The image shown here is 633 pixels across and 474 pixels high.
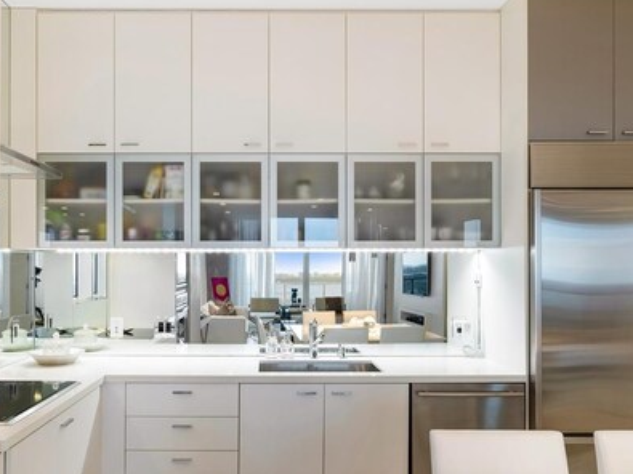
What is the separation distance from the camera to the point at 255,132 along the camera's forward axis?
122 inches

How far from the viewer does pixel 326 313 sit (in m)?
3.51

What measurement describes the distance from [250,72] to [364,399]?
1.82 meters

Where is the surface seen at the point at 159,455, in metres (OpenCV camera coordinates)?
(-0.77, 1.08, 2.67)

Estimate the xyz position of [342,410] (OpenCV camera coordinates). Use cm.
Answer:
(12, 86, 277)

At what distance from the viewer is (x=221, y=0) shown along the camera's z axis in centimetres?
302

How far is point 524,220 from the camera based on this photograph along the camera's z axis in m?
2.92

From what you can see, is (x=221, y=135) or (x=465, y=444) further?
(x=221, y=135)

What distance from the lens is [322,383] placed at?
2773 mm

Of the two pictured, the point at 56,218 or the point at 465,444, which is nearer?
the point at 465,444

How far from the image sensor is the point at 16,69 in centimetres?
299

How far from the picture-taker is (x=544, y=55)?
298 centimetres

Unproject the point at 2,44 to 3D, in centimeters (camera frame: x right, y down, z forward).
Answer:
(-168, -103, 295)

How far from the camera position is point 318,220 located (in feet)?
10.3

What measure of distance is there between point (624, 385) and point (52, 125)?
3191 mm

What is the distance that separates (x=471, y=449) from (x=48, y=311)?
2519 mm

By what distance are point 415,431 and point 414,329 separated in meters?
0.88

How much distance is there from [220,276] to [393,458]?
1.44 meters

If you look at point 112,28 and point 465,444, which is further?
point 112,28

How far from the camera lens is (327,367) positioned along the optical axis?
326cm

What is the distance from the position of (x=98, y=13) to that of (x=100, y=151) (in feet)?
2.43
